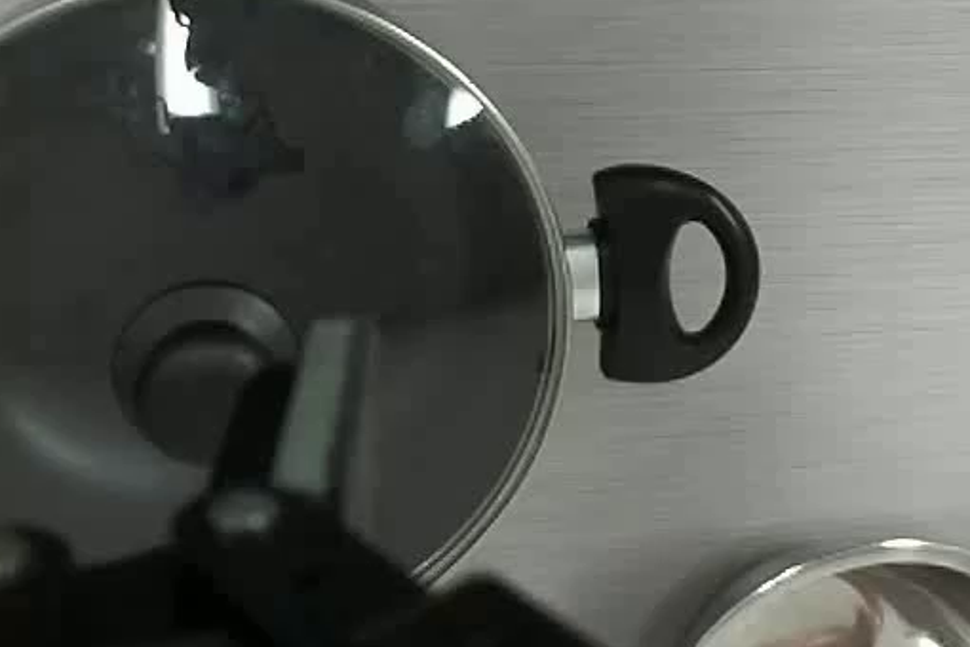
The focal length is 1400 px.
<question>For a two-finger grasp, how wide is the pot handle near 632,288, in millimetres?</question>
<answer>55 mm.</answer>
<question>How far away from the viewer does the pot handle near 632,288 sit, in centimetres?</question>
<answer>47.7 cm.</answer>
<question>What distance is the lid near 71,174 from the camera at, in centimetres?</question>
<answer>47.1 cm.</answer>
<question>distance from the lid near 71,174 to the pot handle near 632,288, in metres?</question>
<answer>0.194 m.</answer>
